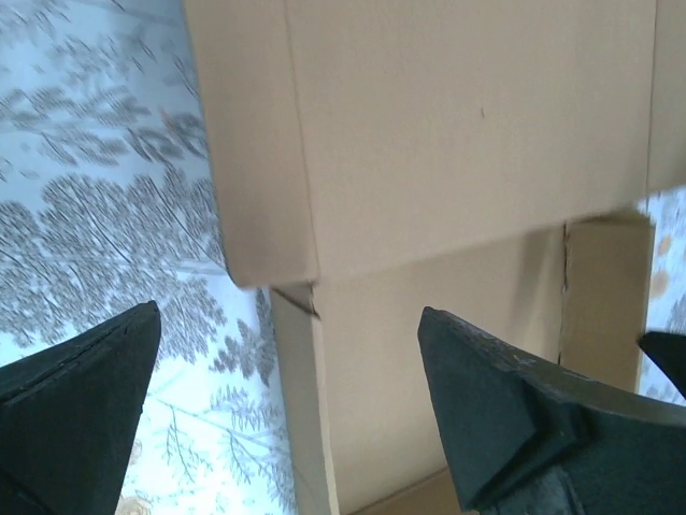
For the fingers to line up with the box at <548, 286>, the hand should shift 20.9 cm to the right.
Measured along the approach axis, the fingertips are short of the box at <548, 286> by 14.5 cm.
